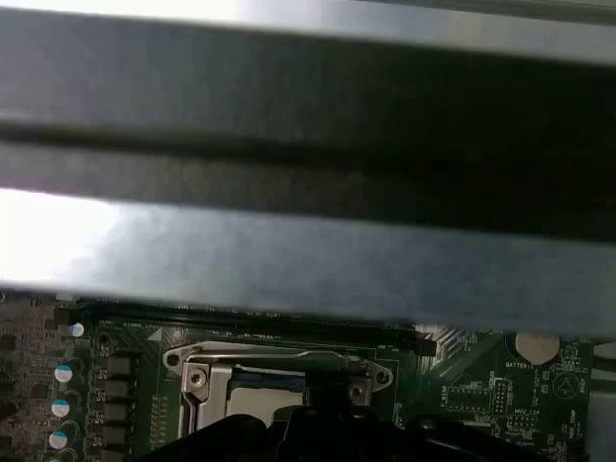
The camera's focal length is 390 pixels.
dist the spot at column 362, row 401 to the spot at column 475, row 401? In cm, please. As the crow flies, the spot at column 362, row 401 to the spot at column 475, row 401 is 5.3 cm.
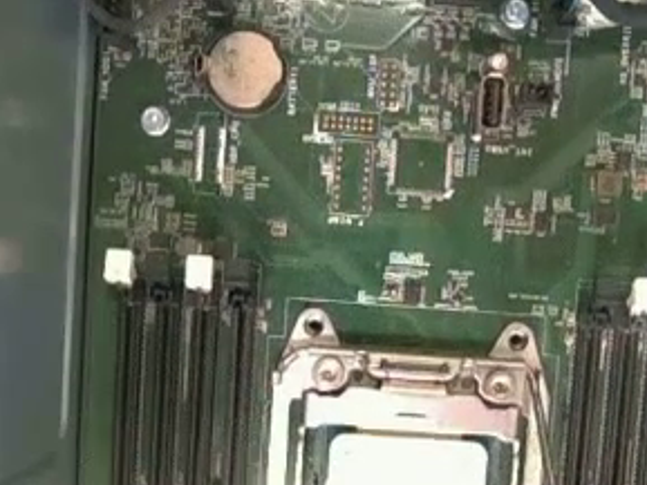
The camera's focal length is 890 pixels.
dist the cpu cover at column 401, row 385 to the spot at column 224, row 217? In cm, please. As the crow flies, the cpu cover at column 401, row 385 to the spot at column 224, row 217 is 6.6 cm.
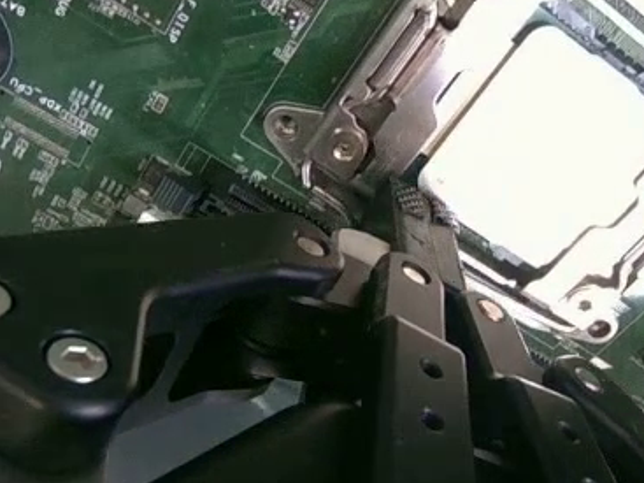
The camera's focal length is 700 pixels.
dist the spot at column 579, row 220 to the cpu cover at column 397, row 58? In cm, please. As the crow flies, the spot at column 579, row 220 to the cpu cover at column 397, row 58 is 5.5 cm.
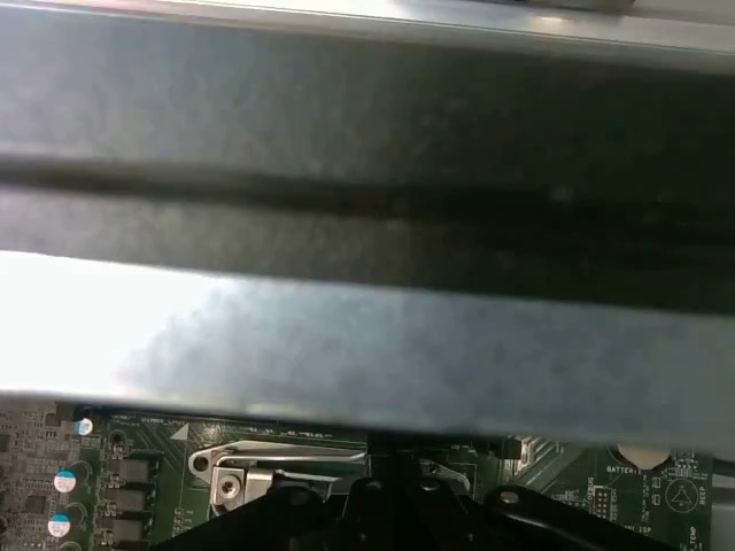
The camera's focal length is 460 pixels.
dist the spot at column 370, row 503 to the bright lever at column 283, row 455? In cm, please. As the crow flies, the spot at column 370, row 503 to the bright lever at column 283, row 455 is 4.6 cm.
